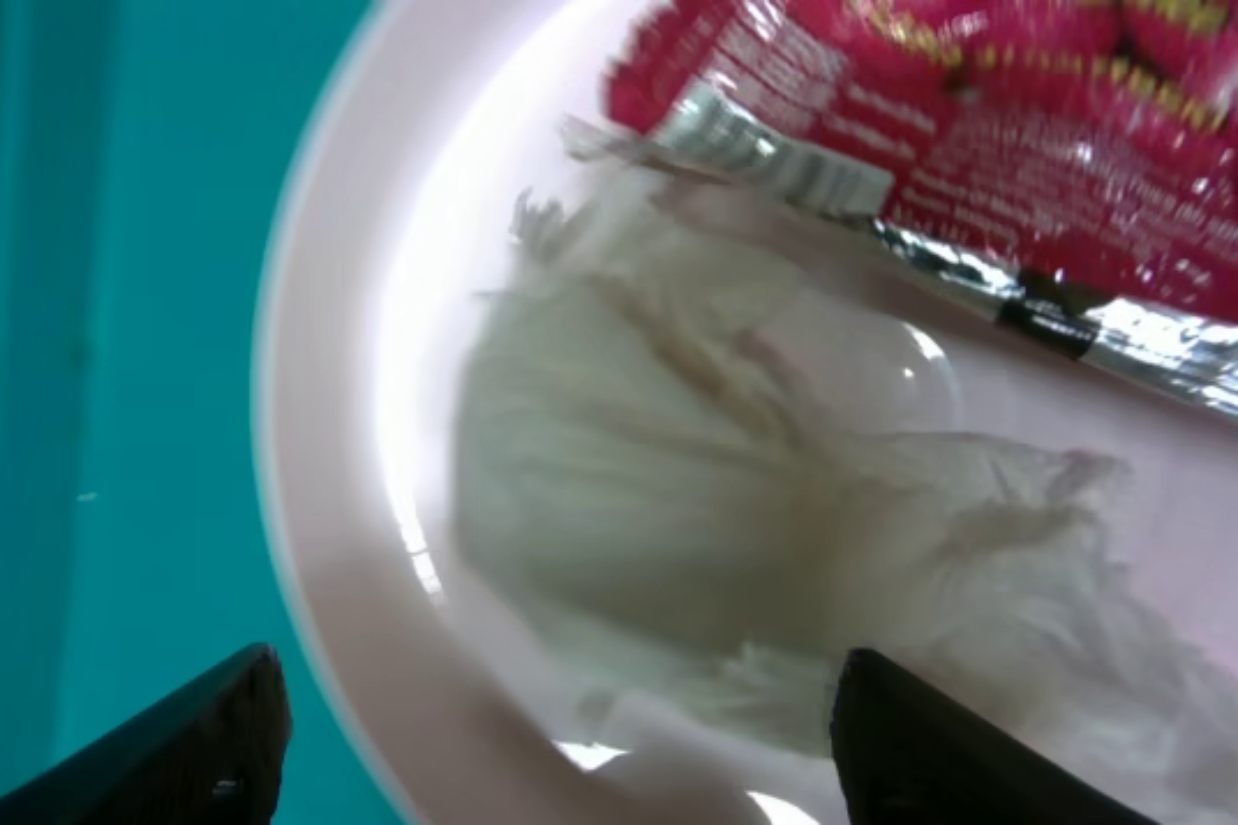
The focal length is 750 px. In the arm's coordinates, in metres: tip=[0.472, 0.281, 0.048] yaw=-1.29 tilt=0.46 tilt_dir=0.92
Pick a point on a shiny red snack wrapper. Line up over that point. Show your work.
Shiny red snack wrapper: pixel (957, 119)
Going straight down, the gripper lands at: (615, 604)
Offset right in the picture ≈ 0.049 m
Offset up in the picture ≈ 0.074 m
Picture right, in the arm's axes = (cos(yaw), sin(yaw)) = (cos(-1.29), sin(-1.29)) = (0.277, -0.961)
Picture up, in the arm's axes = (-sin(yaw), cos(yaw)) = (0.961, 0.277)
Move = offset right × picture right + offset up × picture up = 0.049 × (0.277, -0.961) + 0.074 × (0.961, 0.277) = (0.085, -0.027) m
Target = tip + move = (0.472, 0.281) + (0.085, -0.027) = (0.557, 0.254) m
Length of the move = √(0.085² + (-0.027)²) = 0.089 m
Lined up already (within 0.02 m)? 0.089 ≥ 0.02, so no
